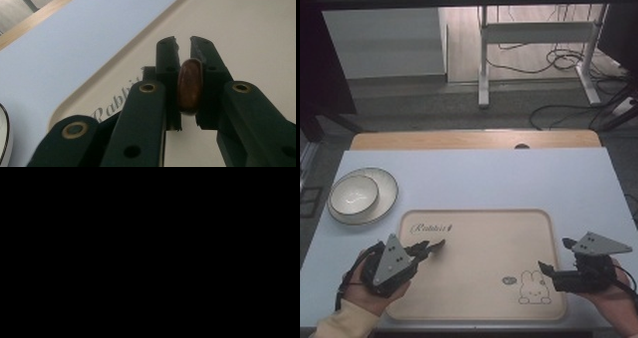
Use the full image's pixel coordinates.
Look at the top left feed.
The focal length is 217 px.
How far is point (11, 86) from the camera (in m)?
0.312
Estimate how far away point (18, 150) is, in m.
0.240
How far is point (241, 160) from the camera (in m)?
0.071
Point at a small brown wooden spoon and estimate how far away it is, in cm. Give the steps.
Position in the image: (189, 83)
Endpoints: (187, 113), (192, 58)
Size in the image = sqrt((192 - 187)^2 + (113 - 58)^2) = 55 px
Physical size ≈ 2.2 cm
Distance = focal length * physical size / size in the image = 217 * 2.2 / 55 = 8.7 cm
